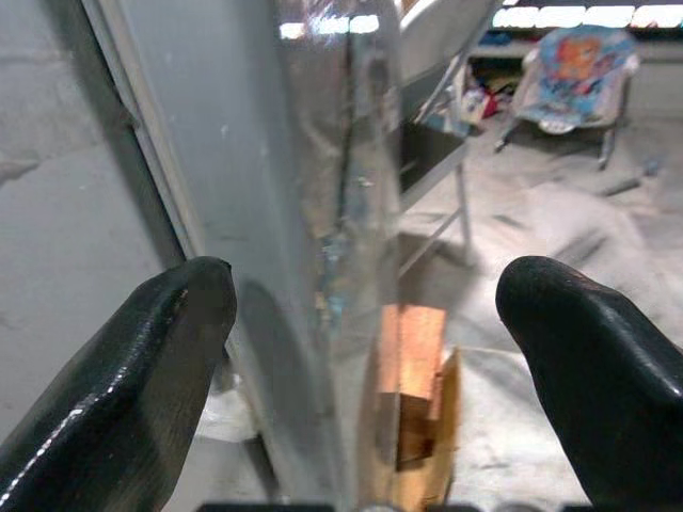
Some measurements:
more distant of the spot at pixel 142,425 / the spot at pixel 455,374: the spot at pixel 455,374
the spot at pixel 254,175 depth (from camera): 11 centimeters
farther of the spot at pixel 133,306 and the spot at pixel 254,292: the spot at pixel 254,292
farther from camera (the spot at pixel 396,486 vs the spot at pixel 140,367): the spot at pixel 396,486
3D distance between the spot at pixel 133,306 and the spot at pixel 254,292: 6 centimeters
